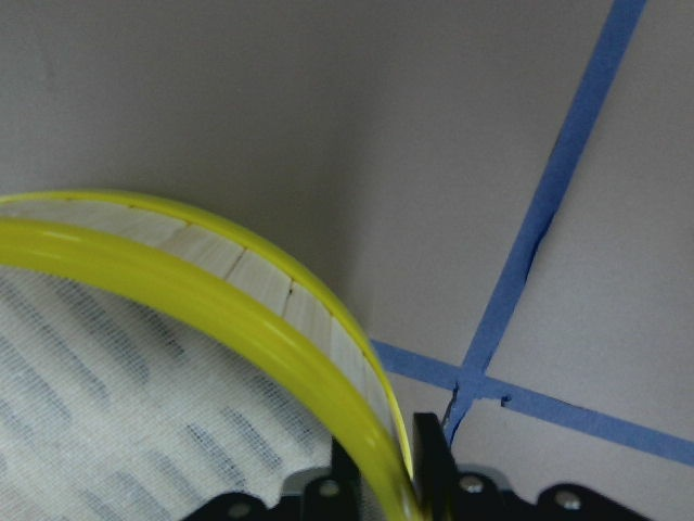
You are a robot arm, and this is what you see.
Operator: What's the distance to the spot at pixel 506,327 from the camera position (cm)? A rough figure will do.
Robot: It's 18 centimetres away.
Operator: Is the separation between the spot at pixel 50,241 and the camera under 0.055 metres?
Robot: no
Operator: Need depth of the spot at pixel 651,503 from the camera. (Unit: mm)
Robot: Close to 198 millimetres.
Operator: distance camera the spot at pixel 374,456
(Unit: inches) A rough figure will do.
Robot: Maybe 5 inches.
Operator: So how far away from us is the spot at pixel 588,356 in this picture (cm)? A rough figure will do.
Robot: 18 centimetres.
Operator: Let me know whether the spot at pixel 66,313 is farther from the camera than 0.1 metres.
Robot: yes
